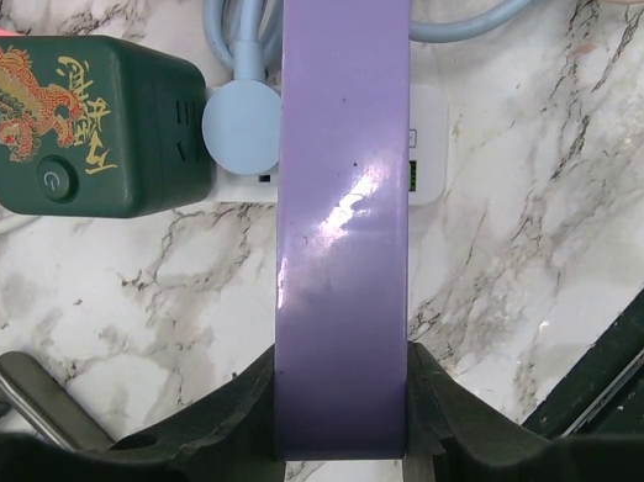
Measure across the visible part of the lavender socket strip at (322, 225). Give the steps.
Actual span ≈ 3.1 cm
Edge pixels: (276, 225), (407, 226)
Span in pixels = √((407 - 276)² + (226 - 225)²) = 131 px
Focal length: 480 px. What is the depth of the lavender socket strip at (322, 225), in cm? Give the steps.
Depth = focal length × actual span / span in pixels = 480 × 3.1 / 131 = 11.4 cm
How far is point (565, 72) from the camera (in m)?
0.210
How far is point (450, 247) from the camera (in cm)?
23.6
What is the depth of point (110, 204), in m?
0.159
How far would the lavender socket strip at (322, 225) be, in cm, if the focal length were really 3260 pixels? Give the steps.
Depth = focal length × actual span / span in pixels = 3260 × 3.1 / 131 = 77.1 cm
